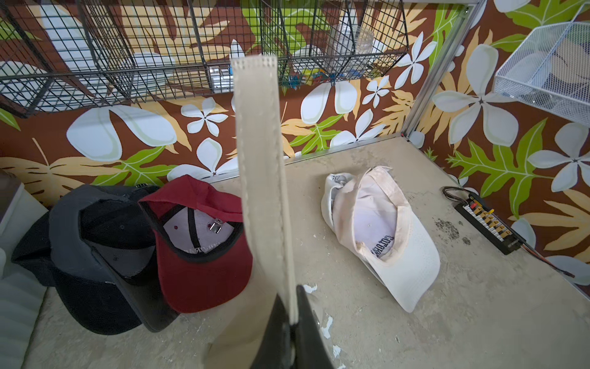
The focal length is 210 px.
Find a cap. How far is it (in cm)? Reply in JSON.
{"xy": [201, 251], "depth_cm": 41.6}
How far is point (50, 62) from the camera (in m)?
0.314
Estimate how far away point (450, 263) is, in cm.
45.9
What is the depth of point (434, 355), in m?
0.350
